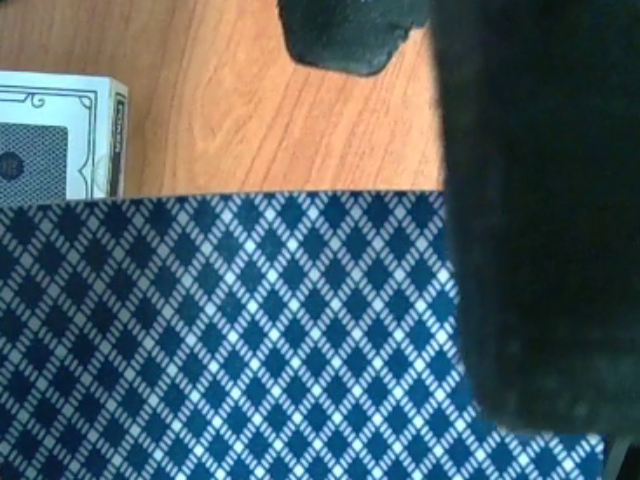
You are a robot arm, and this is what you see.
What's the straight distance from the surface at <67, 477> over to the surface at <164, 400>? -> ~0.5 in
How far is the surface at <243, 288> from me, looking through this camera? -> ~2.7 in
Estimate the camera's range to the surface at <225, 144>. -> ~9.7 in
